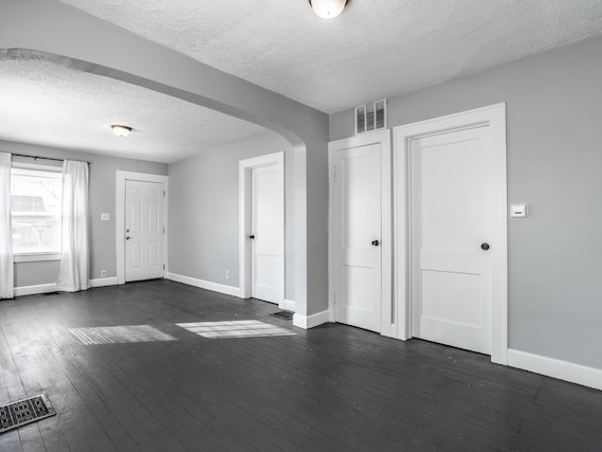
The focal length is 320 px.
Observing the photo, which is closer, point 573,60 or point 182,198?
point 573,60

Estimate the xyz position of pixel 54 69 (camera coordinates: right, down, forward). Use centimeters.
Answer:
(-218, -139, 285)

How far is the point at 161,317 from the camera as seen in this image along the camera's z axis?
167 inches

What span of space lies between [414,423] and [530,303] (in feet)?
4.93

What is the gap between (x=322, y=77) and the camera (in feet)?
9.90

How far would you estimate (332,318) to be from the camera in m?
4.05

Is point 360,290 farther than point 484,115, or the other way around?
point 360,290

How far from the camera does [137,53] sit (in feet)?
7.63

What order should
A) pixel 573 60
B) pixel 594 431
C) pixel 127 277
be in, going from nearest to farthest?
pixel 594 431
pixel 573 60
pixel 127 277

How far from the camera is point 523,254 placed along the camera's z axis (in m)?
2.72

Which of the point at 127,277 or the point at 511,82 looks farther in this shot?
the point at 127,277

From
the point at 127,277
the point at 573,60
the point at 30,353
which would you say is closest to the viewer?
the point at 573,60

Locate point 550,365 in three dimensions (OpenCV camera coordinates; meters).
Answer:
(1.98, 1.11, 2.58)

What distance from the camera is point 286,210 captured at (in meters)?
4.63

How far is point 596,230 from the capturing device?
2.41 metres

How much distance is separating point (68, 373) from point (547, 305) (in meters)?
3.93

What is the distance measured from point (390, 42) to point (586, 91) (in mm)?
1519

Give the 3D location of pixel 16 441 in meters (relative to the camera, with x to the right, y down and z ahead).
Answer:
(-1.62, 1.22, 1.83)

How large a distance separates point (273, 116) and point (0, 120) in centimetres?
377

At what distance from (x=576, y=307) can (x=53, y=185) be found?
24.6ft

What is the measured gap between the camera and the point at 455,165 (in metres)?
3.17

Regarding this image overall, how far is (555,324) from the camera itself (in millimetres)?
2573

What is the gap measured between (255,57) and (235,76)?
1.30 ft
